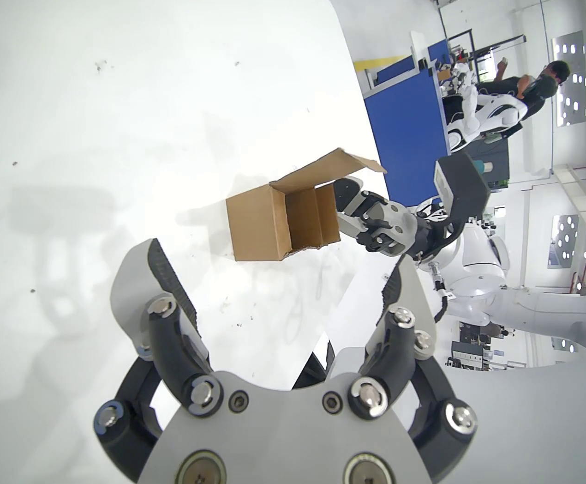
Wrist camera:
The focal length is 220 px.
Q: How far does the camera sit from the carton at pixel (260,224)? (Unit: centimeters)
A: That's 24 cm.
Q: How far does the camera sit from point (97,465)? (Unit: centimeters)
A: That's 15 cm.
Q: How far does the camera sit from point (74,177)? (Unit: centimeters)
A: That's 16 cm.
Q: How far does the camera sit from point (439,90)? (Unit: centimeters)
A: That's 97 cm.
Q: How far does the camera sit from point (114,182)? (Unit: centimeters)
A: That's 19 cm.
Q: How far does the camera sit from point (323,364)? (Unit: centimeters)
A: That's 96 cm.
